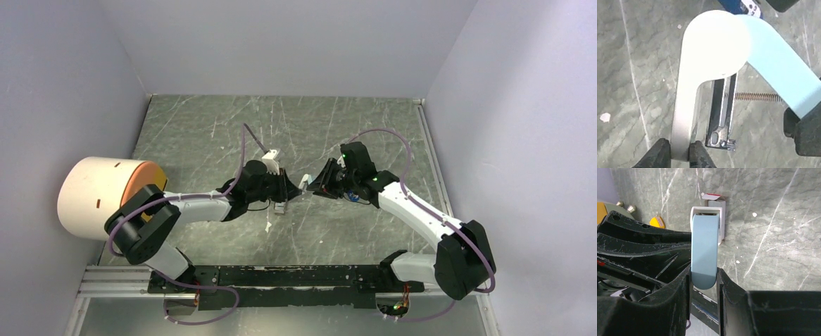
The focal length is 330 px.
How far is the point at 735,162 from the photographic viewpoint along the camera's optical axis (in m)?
0.285

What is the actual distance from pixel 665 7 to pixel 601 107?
0.098 meters

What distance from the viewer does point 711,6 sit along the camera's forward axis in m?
0.298

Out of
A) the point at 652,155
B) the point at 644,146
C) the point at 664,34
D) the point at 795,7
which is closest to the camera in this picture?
the point at 652,155

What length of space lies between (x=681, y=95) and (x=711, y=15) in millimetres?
33

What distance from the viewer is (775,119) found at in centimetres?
33.2

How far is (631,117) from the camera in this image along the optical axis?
0.745 ft

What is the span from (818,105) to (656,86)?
0.474 feet

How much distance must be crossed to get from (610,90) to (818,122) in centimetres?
14.5

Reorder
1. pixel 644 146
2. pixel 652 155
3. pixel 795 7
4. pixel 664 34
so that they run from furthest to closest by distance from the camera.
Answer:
1. pixel 795 7
2. pixel 664 34
3. pixel 644 146
4. pixel 652 155

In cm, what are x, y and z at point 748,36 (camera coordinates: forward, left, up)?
(12.5, -1.4, 1.7)

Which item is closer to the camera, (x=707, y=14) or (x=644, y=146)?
(x=707, y=14)

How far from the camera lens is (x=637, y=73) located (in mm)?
237

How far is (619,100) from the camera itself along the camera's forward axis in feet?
0.734

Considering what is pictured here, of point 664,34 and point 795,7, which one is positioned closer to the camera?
point 664,34

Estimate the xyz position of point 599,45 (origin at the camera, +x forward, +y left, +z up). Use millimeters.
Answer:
(221, 74, 26)

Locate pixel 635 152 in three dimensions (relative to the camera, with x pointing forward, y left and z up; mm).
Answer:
(224, 51, -48)

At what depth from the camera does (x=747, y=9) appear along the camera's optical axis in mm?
316

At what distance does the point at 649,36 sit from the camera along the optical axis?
0.817 feet

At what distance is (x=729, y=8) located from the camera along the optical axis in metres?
0.309

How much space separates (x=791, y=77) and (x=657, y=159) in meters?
0.058

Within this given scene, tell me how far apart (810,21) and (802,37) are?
3.1 cm
